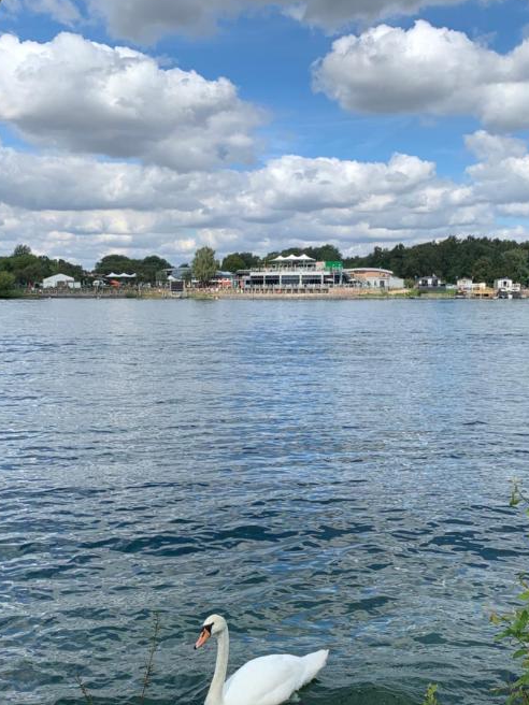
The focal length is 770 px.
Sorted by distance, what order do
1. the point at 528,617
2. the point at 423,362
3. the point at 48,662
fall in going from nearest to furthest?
the point at 528,617
the point at 48,662
the point at 423,362

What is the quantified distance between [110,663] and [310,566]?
4326 millimetres

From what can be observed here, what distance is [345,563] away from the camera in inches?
503

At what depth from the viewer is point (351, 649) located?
380 inches

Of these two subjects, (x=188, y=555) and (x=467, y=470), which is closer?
(x=188, y=555)

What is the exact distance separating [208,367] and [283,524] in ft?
104

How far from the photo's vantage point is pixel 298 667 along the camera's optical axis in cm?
860

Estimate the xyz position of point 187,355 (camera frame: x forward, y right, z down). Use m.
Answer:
(55.35, -5.52, 0.22)

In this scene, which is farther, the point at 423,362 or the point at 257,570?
the point at 423,362

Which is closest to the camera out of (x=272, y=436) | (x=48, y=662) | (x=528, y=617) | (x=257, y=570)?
(x=528, y=617)

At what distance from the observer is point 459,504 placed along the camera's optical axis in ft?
53.5

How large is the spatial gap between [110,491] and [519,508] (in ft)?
29.8

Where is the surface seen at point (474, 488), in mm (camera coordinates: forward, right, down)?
(17675, 4878, 3158)

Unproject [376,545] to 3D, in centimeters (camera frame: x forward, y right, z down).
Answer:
(1368, 203, 348)

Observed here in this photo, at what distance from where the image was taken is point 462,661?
9.24 m

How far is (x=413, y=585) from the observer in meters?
11.7

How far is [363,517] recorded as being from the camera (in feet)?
50.5

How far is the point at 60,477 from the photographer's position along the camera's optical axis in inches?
749

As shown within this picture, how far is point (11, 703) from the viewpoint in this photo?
8249mm

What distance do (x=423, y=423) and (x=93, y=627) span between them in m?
18.5

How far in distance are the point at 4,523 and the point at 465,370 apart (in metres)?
34.8

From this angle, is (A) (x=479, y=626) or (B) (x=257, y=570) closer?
(A) (x=479, y=626)

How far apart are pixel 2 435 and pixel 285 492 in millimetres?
11514
